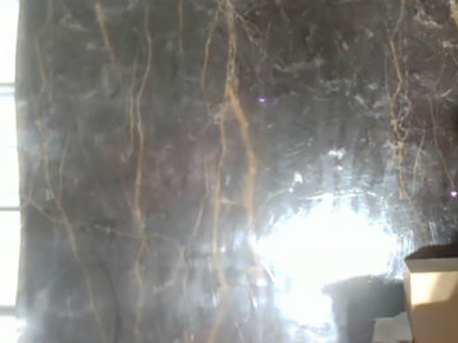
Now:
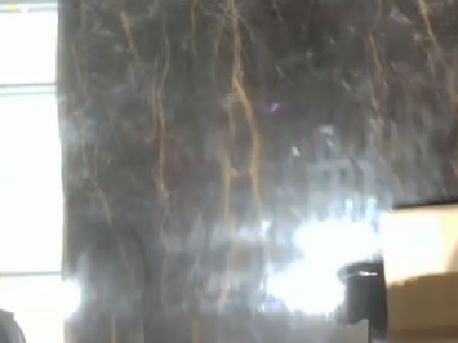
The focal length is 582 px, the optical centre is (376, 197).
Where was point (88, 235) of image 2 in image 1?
[48, 268]
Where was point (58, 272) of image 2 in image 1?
[11, 310]
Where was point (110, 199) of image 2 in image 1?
[75, 226]
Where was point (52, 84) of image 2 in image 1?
[10, 85]
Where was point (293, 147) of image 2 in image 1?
[295, 172]
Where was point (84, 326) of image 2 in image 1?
out of view
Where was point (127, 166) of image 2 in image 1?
[96, 188]
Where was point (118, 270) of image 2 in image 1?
[82, 311]
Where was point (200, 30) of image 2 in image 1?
[188, 28]
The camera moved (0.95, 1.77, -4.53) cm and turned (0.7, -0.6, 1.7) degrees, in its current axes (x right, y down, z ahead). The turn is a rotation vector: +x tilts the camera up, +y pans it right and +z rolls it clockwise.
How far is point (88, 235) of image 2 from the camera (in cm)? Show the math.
Match in image 1: (48, 268)
Lens distortion: small
Without the rotation = (48, 268) rotated by (-0.7, 0.6, -1.7) degrees = (58, 284)
Disparity in y = 284 - 235 = 49 px
Pixels from centre = 284 - 197 = 87 px
Depth = (focal length * move down - pixels from centre * move ahead) / disparity = (582 * 1.77 - 87 * (-4.53)) / 49 = (1030.14 - (-394.11)) / 49 = 1424.25 / 49 = 29.1 cm
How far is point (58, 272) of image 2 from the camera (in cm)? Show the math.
Match in image 1: (11, 310)
Lens distortion: small
Without the rotation = (11, 310) rotated by (-0.7, 0.6, -1.7) degrees = (22, 327)
Disparity in y = 327 - 272 = 55 px
Pixels from centre = 327 - 197 = 130 px
Depth = (focal length * move down - pixels from centre * move ahead) / disparity = (582 * 1.77 - 130 * (-4.53)) / 55 = (1030.14 - (-588.9)) / 55 = 1619.04 / 55 = 29.4 cm
